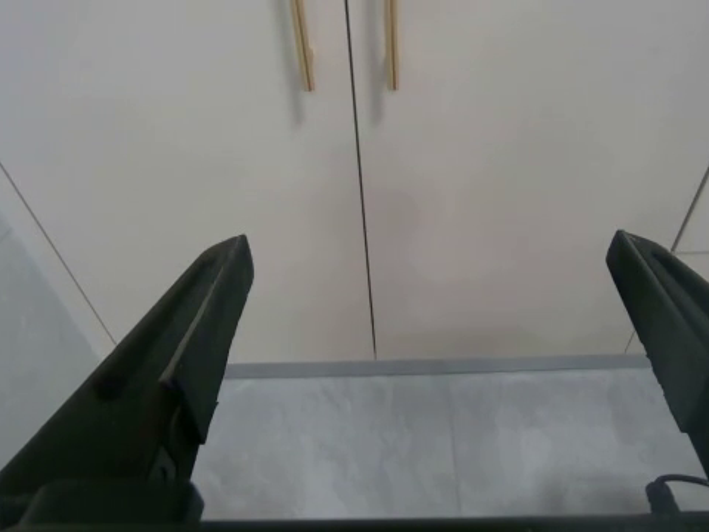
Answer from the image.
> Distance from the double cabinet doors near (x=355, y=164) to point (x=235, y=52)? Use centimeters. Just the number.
15.3
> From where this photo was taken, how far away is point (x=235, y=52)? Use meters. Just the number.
0.448
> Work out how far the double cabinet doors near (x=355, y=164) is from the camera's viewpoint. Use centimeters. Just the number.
51.5
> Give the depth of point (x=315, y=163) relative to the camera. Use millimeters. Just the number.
516
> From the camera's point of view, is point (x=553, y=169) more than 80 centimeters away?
No.
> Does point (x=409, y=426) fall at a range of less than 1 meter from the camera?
Yes.
